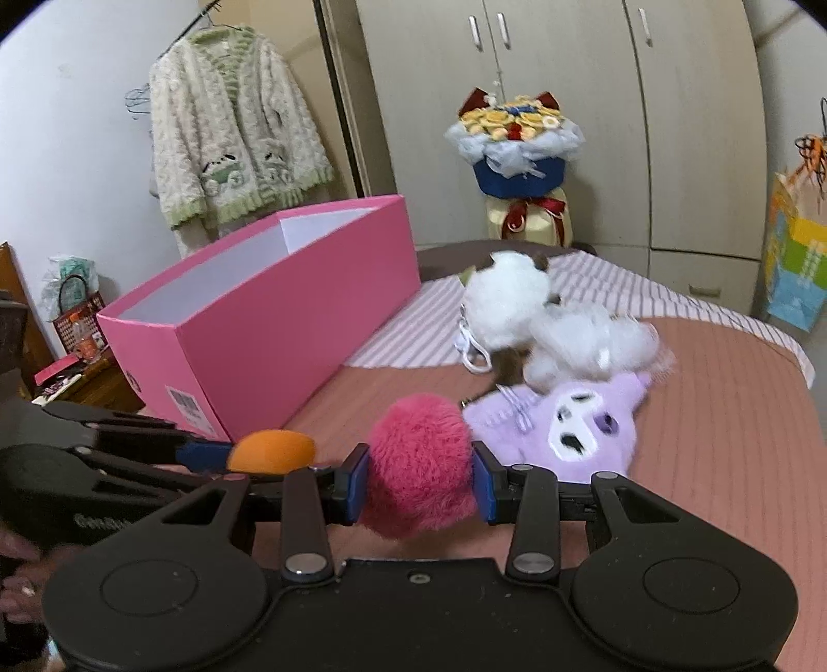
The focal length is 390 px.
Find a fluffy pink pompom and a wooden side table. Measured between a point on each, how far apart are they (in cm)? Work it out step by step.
Fluffy pink pompom: at (422, 471), depth ~ 13.0 cm
Wooden side table: at (110, 387), depth ~ 93.9 cm
Gap in the image plane ~ 98.3 cm
Depth gap = 93.9 - 13.0 = 80.9 cm
Total distance = sqrt(gap in the image plane**2 + depth gap**2) = sqrt(98.3**2 + 80.9**2) = 127.3 cm
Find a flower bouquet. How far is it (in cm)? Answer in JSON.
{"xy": [517, 150], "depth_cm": 61.3}
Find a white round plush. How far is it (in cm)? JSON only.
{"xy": [507, 300], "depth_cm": 27.0}
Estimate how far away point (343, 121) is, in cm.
75.2
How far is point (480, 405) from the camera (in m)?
0.220
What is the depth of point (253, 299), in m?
0.232
